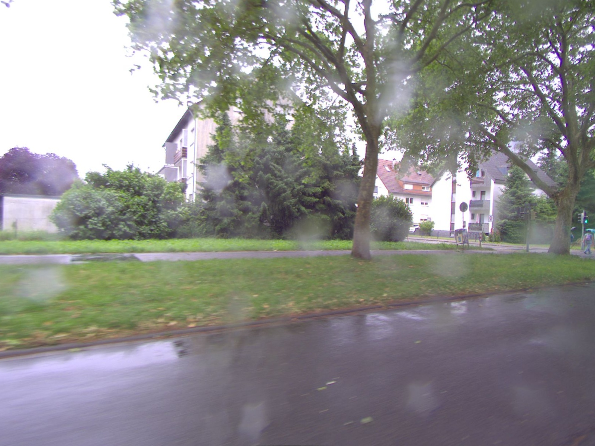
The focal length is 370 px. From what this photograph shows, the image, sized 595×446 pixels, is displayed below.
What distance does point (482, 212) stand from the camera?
4762 cm

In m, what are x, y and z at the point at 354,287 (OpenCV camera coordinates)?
(1.19, 1.30, 7.71)

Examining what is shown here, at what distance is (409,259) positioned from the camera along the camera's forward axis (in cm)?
1221

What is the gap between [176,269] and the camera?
8.69 metres

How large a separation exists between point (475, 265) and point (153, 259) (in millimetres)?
10117

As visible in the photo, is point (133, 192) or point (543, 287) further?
point (133, 192)

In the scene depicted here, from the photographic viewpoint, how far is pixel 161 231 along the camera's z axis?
899 inches

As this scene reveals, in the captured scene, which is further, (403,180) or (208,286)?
(403,180)

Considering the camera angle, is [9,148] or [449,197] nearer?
[9,148]

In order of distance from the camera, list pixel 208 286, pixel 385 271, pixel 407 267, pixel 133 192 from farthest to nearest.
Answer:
pixel 133 192
pixel 407 267
pixel 385 271
pixel 208 286

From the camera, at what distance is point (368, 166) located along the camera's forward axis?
12052 millimetres

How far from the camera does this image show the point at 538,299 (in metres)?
8.10

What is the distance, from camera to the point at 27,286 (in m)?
6.35

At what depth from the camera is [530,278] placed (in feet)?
34.1

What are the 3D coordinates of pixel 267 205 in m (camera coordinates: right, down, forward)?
(-2.28, -1.23, 27.33)

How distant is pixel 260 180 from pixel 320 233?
6216 millimetres

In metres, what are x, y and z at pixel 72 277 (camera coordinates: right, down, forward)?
(-4.54, 1.05, 7.32)

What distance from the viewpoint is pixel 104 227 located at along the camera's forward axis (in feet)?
66.4

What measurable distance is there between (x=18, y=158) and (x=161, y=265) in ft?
145

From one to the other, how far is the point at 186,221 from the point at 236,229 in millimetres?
3487

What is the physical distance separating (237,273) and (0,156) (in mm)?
47191

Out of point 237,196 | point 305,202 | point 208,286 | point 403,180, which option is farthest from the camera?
point 403,180

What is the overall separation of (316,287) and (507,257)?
438 inches
